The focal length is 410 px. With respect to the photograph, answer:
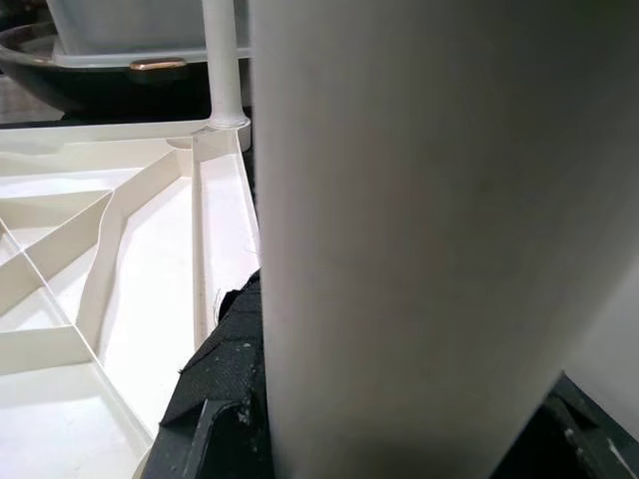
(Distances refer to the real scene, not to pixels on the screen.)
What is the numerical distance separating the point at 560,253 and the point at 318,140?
32 mm

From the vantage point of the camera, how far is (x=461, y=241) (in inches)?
1.87

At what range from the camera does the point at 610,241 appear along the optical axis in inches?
1.92

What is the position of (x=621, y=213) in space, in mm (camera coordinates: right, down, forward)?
(36, -2, 47)

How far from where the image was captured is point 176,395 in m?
0.061

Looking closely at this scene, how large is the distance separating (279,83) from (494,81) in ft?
0.080

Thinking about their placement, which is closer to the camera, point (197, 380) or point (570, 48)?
point (570, 48)

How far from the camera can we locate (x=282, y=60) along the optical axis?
48 mm

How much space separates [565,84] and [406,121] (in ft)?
0.056

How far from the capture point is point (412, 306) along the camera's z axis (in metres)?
0.052

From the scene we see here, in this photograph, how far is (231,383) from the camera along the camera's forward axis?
0.199ft

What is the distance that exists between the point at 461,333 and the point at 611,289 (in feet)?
0.075

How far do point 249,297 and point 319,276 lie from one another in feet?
0.102

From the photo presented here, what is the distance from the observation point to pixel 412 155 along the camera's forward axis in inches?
1.80

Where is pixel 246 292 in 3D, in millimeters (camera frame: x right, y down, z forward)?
(-16, 12, 84)

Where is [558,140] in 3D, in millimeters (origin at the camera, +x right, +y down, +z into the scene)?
(26, -10, 44)

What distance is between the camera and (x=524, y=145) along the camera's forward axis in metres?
0.044

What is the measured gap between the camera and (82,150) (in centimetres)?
28.2
